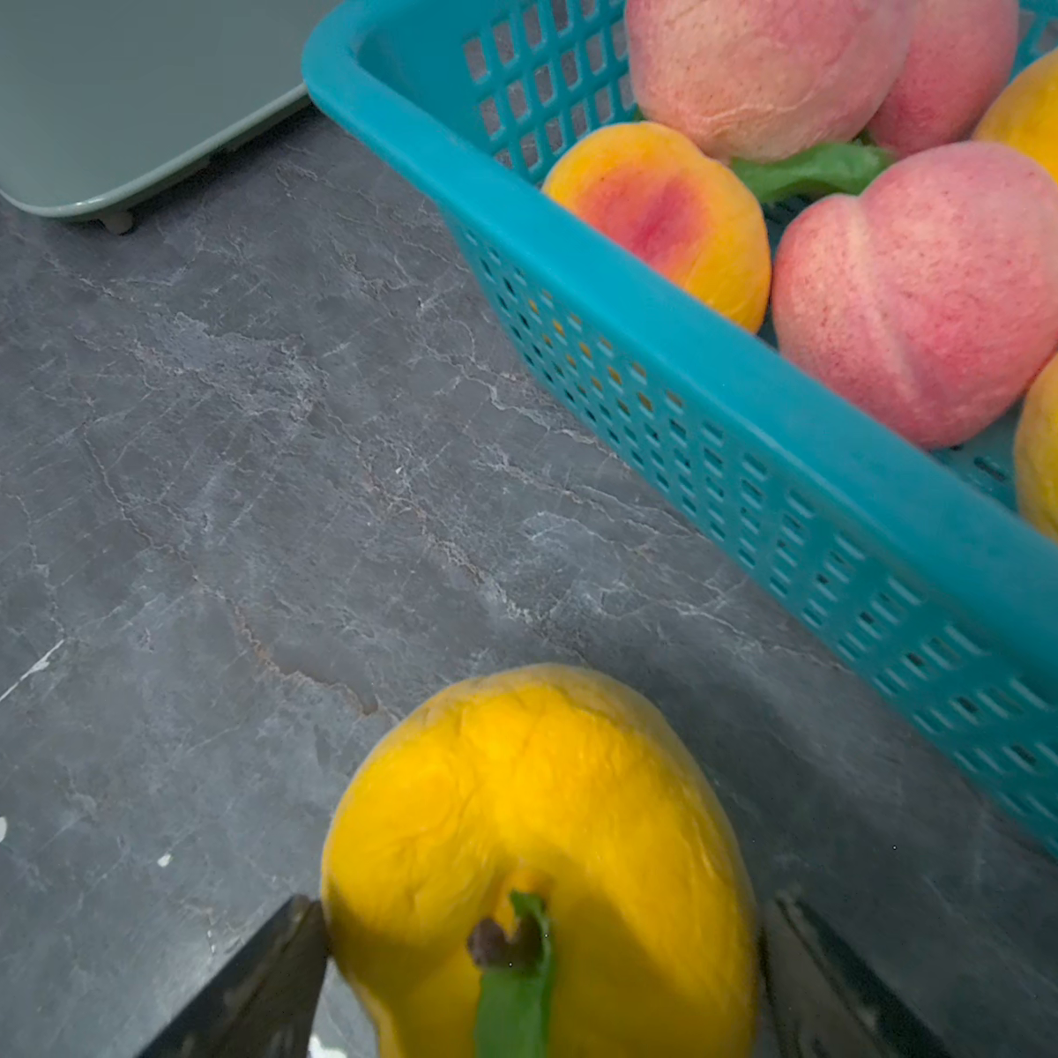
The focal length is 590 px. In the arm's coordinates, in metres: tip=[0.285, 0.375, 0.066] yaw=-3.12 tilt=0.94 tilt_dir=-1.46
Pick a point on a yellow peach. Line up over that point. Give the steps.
Yellow peach: at (532, 795)
Where the gripper would land: (547, 864)
Error right in the picture ≈ -0.002 m
Error up in the picture ≈ 0.009 m
Picture right, in the arm's axes = (cos(yaw), sin(yaw)) = (cos(-3.12), sin(-3.12)) = (-1.000, -0.022)
Picture up, in the arm's axes = (-sin(yaw), cos(yaw)) = (0.022, -1.000)
Move = error right × picture right + error up × picture up = -0.002 × (-1.000, -0.022) + 0.009 × (0.022, -1.000) = (0.002, -0.009) m
Target = tip + move = (0.285, 0.375) + (0.002, -0.009) = (0.287, 0.366) m
Length of the move = √(0.002² + (-0.009)²) = 0.009 m
Lined up to begin with (within 0.02 m)? 0.009 < 0.02, so yes
